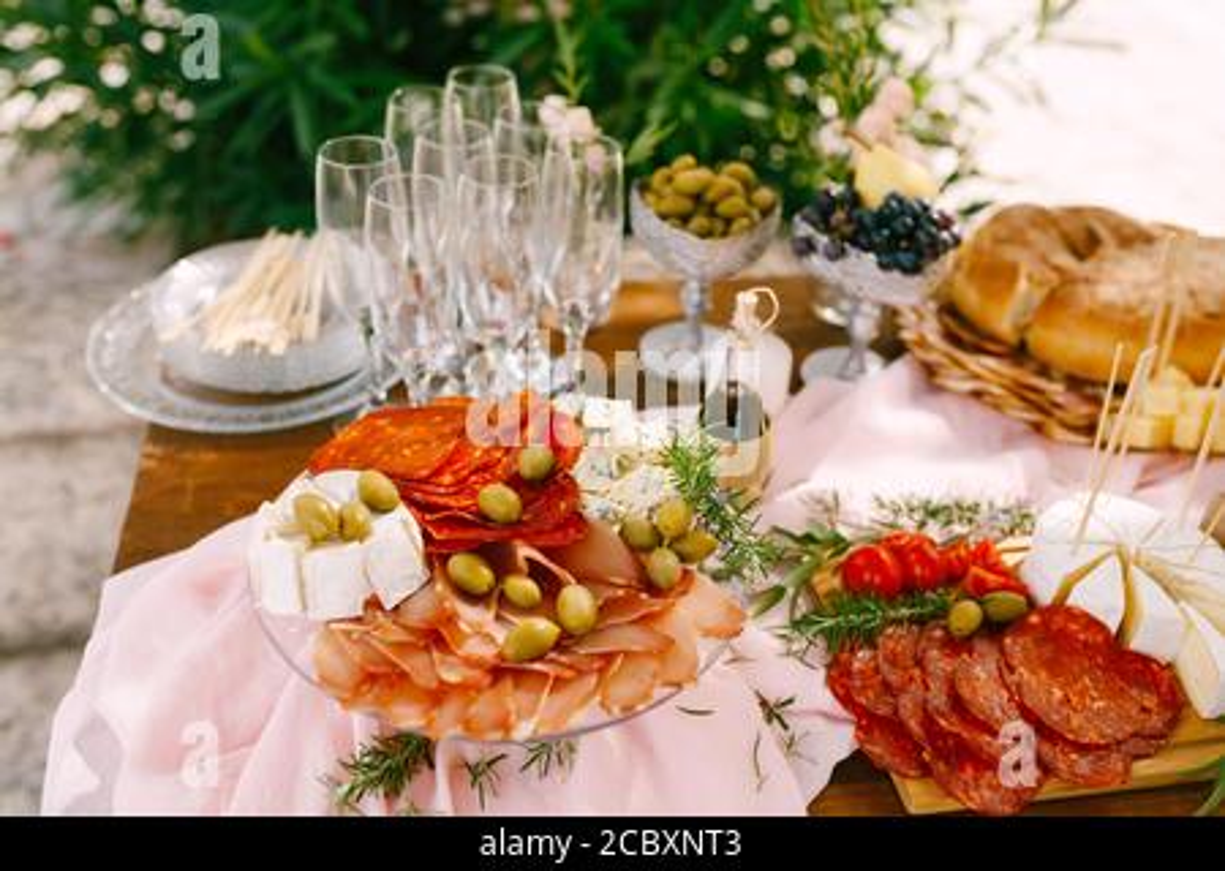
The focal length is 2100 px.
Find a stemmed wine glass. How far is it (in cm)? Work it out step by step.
Position in the image: (349, 235)
Endpoints: (344, 137), (363, 412)
Apparent span = √((363 − 344)² + (412 − 137)²) = 276 px
Real span ≈ 19.6 cm
Depth = focal length × real span / apparent span = 2100 × 19.6 / 276 = 149.1 cm
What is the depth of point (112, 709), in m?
1.304
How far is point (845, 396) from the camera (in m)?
1.607
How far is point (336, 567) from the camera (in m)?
1.213
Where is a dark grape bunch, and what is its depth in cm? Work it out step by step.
Position in the image: (877, 229)
Endpoints: (801, 219), (959, 240)
Apparent span = √((959 − 801)² + (240 − 219)²) = 159 px
Real span ≈ 11.8 cm
Depth = focal length × real span / apparent span = 2100 × 11.8 / 159 = 155.8 cm
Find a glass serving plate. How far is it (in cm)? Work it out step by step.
Position in the image: (586, 722)
Endpoints: (265, 635), (695, 684)
Apparent span = √((695 − 265)² + (684 − 635)²) = 433 px
Real span ≈ 25.5 cm
Depth = focal length × real span / apparent span = 2100 × 25.5 / 433 = 123.7 cm
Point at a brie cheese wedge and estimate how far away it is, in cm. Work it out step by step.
Position in the image: (333, 562)
Endpoints: (249, 553), (426, 562)
Apparent span = √((426 − 249)² + (562 − 553)²) = 177 px
Real span ≈ 10.3 cm
Depth = focal length × real span / apparent span = 2100 × 10.3 / 177 = 122.2 cm
